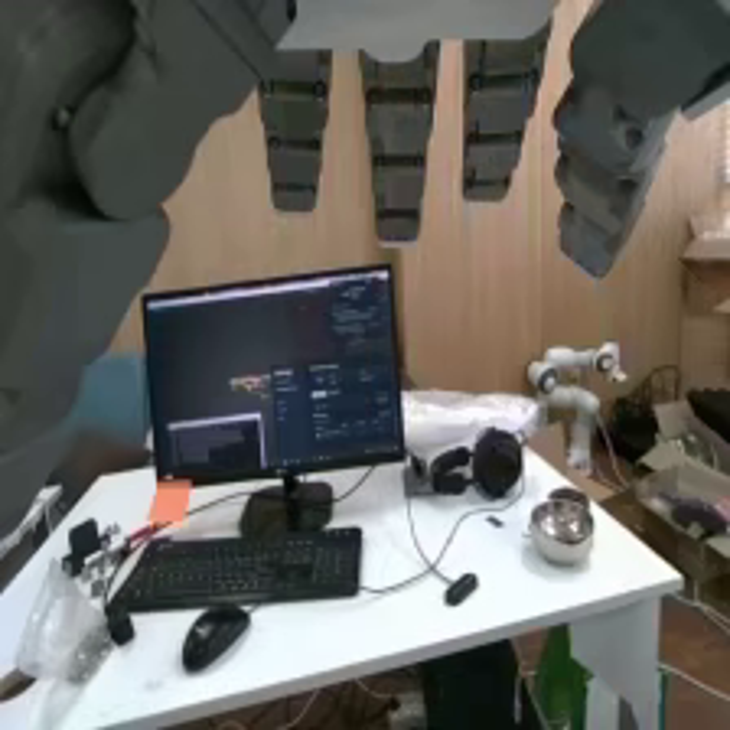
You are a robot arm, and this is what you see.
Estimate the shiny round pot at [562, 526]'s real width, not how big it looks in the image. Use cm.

That'd be about 10.1 cm.

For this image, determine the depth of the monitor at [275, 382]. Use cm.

It's 95.3 cm away.

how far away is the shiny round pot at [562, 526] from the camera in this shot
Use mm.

786 mm from the camera.

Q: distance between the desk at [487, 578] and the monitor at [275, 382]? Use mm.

Close to 508 mm.

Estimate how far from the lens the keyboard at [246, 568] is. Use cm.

Estimated at 81.2 cm.

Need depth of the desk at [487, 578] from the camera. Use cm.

Around 76.1 cm.

